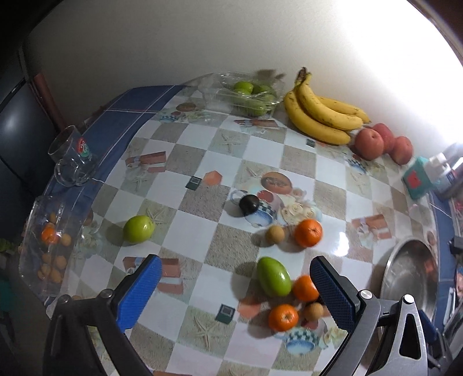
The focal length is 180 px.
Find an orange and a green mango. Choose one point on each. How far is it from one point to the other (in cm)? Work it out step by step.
Orange: pixel (305, 288), depth ≈ 18.4 cm
Green mango: pixel (273, 277), depth ≈ 19.0 cm
Gap in the image plane ≈ 4.3 cm
Depth gap = 19.0 - 18.4 = 0.6 cm
Straight-line distance = √(gap in the image plane² + depth gap²) = √(4.3² + 0.6²) = 4.3 cm
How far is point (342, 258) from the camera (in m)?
0.228
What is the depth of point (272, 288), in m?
0.187
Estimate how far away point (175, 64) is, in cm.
39.7
